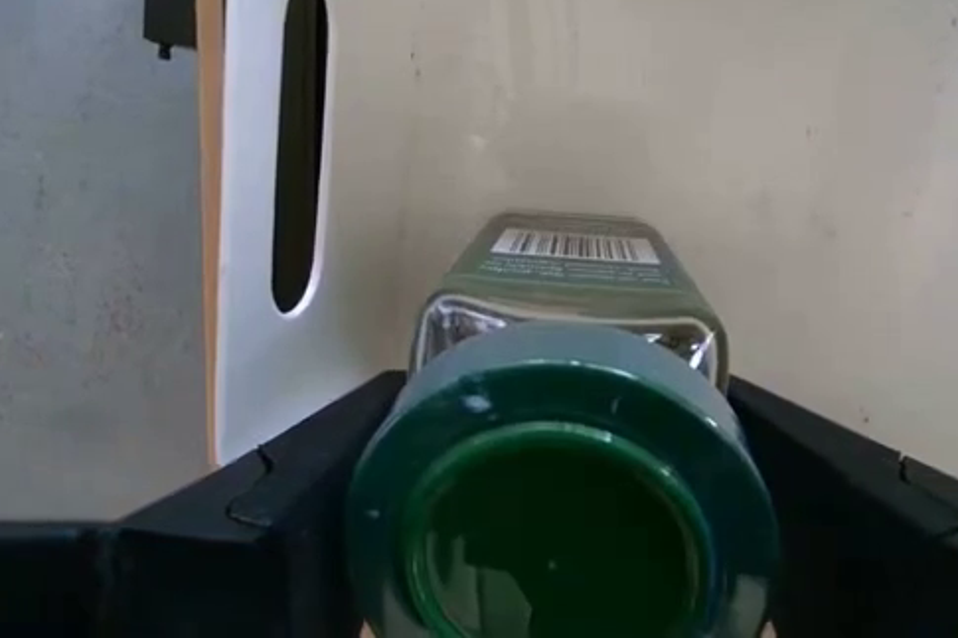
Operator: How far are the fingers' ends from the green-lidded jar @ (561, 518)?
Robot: 1.9 in
